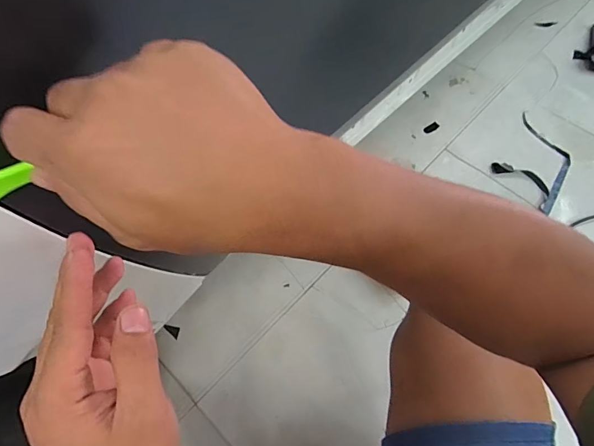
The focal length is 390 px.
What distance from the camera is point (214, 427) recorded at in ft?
2.50

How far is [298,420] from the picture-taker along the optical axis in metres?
0.76

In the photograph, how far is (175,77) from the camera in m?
0.15

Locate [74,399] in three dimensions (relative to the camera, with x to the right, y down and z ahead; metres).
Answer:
(-0.109, 0.086, 0.191)

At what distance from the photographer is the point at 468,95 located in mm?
1159

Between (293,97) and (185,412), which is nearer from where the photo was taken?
(185,412)

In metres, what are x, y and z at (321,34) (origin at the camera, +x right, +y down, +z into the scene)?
(0.051, -0.396, 0.814)

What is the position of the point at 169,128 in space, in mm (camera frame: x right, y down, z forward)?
(-47, -35, 145)

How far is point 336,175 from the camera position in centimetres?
16.9

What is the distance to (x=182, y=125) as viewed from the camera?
147 millimetres

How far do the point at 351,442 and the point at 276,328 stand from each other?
0.844ft

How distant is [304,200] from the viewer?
0.16 metres

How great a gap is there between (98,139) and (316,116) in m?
0.77

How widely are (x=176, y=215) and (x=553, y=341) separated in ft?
0.69

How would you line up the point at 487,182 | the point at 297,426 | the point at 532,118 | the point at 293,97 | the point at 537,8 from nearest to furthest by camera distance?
the point at 297,426 → the point at 293,97 → the point at 487,182 → the point at 532,118 → the point at 537,8

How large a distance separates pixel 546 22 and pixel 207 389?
5.083 feet

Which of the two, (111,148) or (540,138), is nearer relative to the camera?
(111,148)

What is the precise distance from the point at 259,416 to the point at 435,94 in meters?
0.98

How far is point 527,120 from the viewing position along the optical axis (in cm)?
109.4

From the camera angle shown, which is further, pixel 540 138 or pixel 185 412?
pixel 540 138

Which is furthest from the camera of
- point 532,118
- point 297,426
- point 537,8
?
point 537,8

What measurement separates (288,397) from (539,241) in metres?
0.68

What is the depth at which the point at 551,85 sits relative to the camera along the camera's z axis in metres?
1.12
